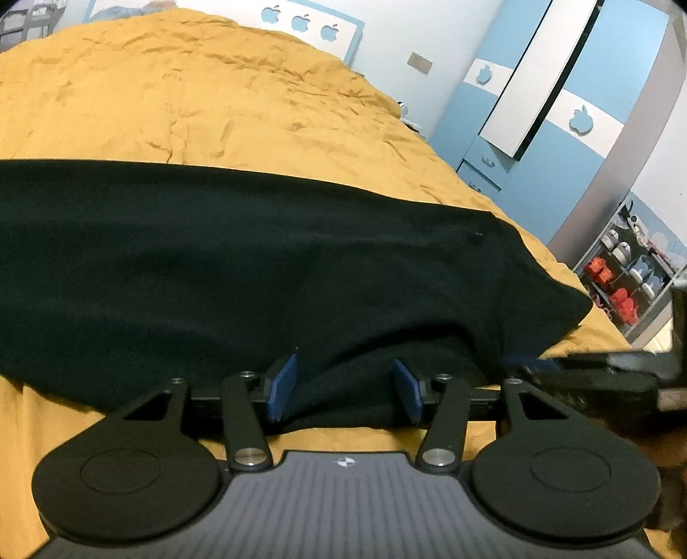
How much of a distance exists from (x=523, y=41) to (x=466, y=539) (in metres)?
2.451

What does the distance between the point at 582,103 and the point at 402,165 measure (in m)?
1.478

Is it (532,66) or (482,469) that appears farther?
(532,66)

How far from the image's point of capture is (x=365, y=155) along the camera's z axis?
45.4cm

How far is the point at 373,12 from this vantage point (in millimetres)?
1443

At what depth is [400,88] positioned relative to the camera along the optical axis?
1.901 meters

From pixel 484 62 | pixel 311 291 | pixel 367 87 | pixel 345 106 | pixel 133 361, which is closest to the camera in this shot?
pixel 133 361

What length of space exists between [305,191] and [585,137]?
1718mm

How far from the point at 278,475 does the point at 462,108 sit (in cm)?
246.2

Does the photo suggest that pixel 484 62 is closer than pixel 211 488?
No

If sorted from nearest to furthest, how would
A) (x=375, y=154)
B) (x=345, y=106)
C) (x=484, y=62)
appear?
1. (x=375, y=154)
2. (x=345, y=106)
3. (x=484, y=62)

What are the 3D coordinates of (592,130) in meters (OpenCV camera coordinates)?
(1.260, -0.816, 1.140)

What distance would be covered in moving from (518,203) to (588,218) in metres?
0.443

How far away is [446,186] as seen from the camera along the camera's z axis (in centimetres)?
58.7

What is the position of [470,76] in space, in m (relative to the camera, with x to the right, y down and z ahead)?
(0.900, -1.554, 1.857)

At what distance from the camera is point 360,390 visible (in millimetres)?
152

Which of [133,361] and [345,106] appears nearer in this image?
[133,361]

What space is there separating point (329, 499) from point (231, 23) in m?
1.633

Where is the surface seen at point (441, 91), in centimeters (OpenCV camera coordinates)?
(70.0, -146.1, 199.6)

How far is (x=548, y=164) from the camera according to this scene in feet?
4.618

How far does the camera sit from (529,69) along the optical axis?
4.603 ft

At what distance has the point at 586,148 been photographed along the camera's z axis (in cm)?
119.5

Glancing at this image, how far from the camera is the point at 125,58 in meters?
0.590
